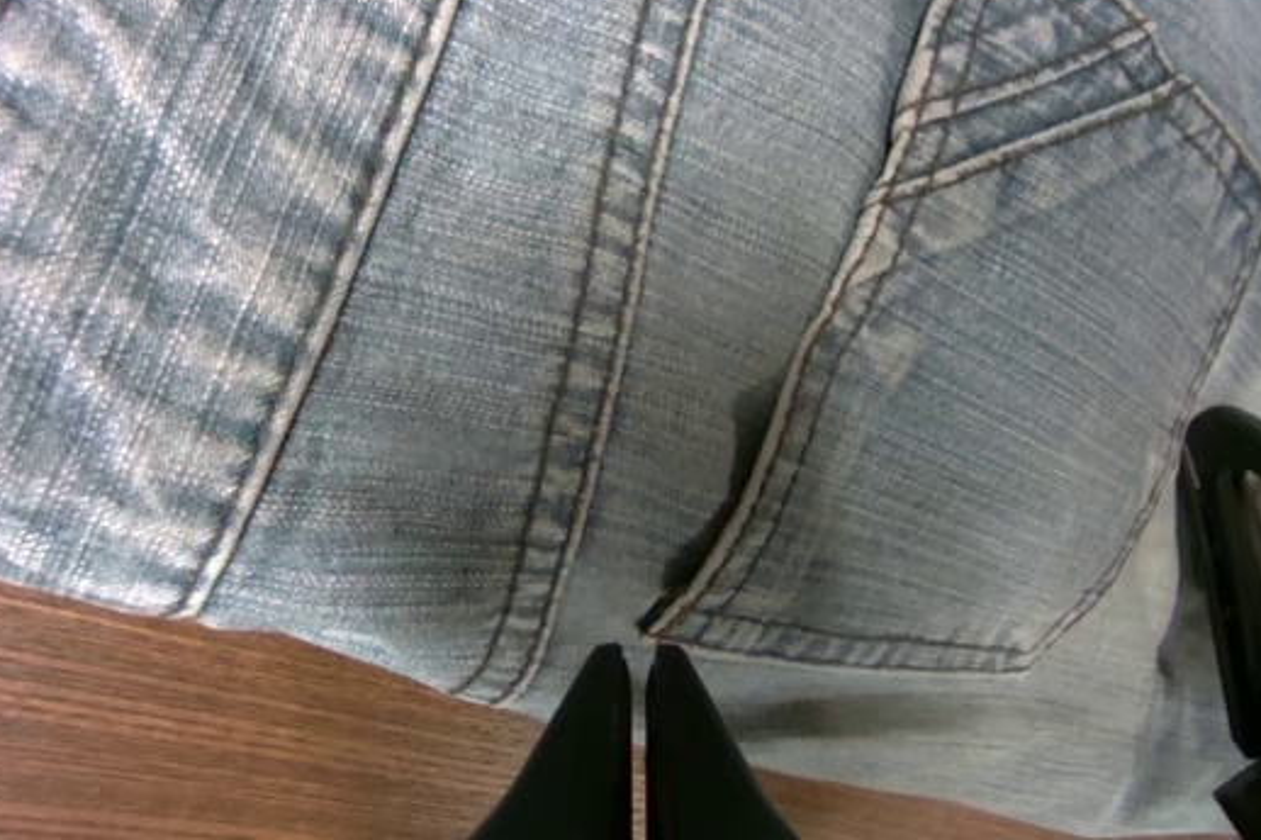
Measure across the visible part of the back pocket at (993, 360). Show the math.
Physical size ~ 12.9 cm
Edge pixels: (851, 666), (1150, 26)
Apparent size = sqrt((1150 - 851)**2 + (666 - 26)**2) = 706 px
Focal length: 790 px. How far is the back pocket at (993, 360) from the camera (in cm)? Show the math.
Distance from the camera = focal length * physical size / apparent size = 790 * 12.9 / 706 = 14.4 cm
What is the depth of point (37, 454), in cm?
8.0
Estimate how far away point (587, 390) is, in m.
0.108
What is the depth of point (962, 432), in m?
0.145
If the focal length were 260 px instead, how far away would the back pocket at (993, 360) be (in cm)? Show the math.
Distance from the camera = focal length * physical size / apparent size = 260 * 12.9 / 706 = 4.8 cm
